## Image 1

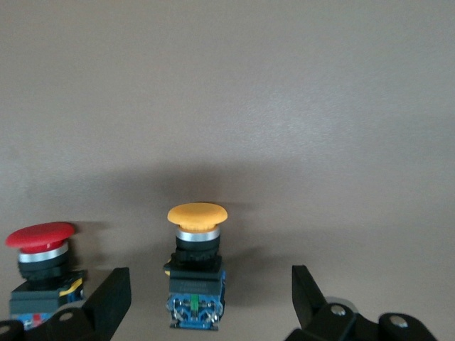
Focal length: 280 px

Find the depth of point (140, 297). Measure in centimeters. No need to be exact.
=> 21 cm
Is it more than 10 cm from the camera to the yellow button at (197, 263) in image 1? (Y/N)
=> Y
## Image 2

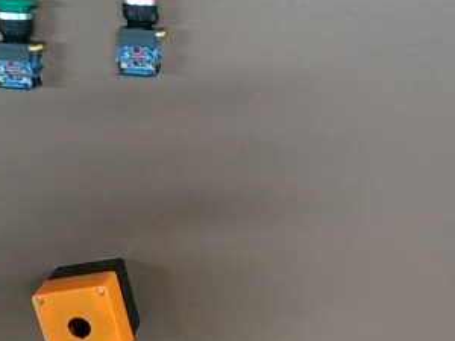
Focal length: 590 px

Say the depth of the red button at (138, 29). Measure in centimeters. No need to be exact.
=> 51 cm
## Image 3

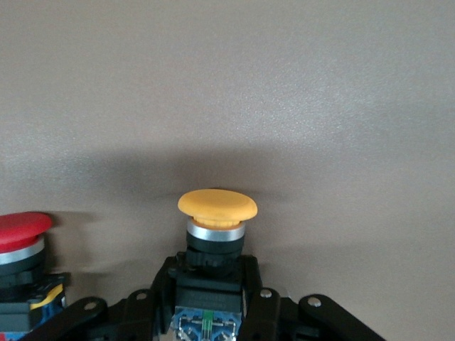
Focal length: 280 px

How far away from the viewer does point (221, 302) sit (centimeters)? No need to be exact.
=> 13 cm
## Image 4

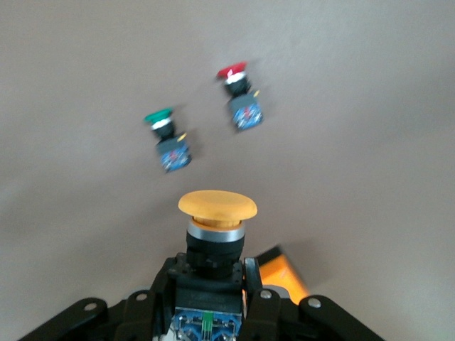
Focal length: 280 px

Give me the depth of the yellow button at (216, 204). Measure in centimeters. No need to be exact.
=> 14 cm
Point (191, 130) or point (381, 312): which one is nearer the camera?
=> point (191, 130)
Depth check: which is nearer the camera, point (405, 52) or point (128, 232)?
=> point (405, 52)
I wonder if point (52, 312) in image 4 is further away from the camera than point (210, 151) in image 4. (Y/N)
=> Y
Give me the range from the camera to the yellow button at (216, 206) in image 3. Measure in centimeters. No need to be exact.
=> 13 cm
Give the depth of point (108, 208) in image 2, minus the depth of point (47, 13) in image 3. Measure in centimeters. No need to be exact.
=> 44 cm
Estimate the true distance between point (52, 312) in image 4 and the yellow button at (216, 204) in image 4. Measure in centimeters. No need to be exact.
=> 49 cm
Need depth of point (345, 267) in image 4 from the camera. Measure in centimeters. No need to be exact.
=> 43 cm
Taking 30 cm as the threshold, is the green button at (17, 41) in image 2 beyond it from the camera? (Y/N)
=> Y
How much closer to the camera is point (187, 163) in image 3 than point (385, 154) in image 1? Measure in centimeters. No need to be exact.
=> 4 cm
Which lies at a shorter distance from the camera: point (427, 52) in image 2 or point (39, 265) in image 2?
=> point (427, 52) in image 2
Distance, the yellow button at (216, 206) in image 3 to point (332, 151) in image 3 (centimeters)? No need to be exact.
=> 7 cm
